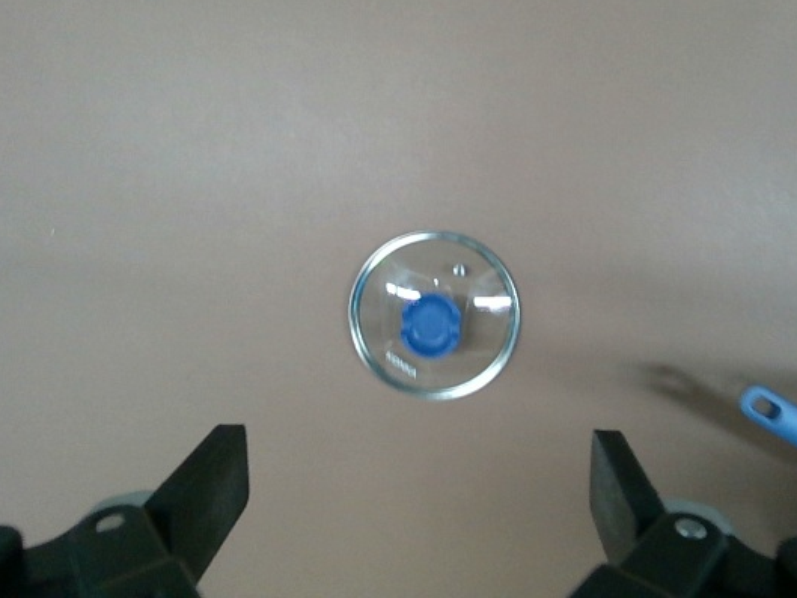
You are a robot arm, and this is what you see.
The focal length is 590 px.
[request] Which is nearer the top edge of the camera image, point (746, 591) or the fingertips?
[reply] The fingertips.
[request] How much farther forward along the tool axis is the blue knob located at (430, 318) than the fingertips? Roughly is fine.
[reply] About 15 in.
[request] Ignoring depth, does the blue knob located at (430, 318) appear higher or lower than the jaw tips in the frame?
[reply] Higher.
